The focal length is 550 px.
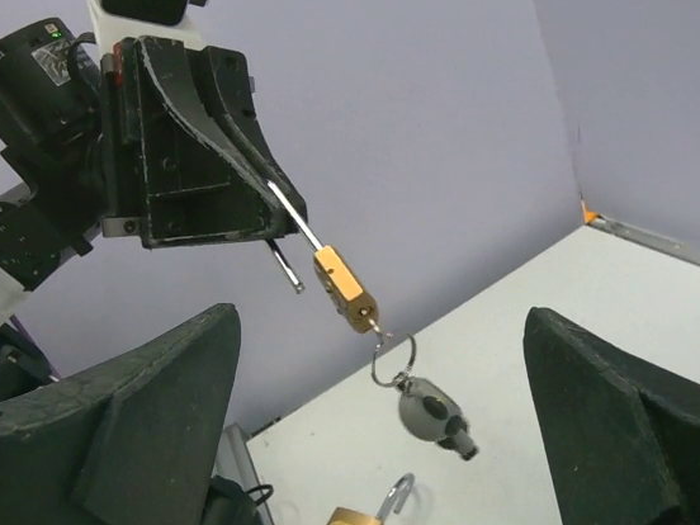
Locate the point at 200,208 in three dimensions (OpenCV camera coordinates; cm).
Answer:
(-6.8, -2.5, 26.0)

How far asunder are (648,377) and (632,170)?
89.2 cm

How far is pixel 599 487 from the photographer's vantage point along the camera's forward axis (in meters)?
0.095

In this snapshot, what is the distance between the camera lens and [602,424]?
0.093 m

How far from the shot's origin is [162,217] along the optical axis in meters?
0.264

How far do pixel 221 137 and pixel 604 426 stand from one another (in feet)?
0.665

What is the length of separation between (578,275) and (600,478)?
0.851 m

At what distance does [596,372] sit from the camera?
96 millimetres

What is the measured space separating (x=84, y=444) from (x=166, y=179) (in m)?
0.204

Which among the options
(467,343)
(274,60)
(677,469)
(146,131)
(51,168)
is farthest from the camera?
(467,343)

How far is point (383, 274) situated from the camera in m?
0.915

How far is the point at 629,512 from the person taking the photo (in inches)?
3.28

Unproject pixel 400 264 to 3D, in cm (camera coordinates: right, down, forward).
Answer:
(8.5, 0.3, 92.2)

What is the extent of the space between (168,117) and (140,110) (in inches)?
0.49

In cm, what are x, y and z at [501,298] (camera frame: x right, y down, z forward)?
(25.6, 6.1, 91.3)

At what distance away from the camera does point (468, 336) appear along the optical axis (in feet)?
2.831

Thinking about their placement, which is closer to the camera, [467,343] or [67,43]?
[67,43]

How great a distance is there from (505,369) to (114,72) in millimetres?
651

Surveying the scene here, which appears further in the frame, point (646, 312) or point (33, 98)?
point (646, 312)

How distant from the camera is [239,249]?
811mm

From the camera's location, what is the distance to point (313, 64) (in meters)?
0.764

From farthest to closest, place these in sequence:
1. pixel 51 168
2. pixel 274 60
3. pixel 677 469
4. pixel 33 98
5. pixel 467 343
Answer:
pixel 467 343 → pixel 274 60 → pixel 51 168 → pixel 33 98 → pixel 677 469

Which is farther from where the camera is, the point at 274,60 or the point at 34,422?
the point at 274,60
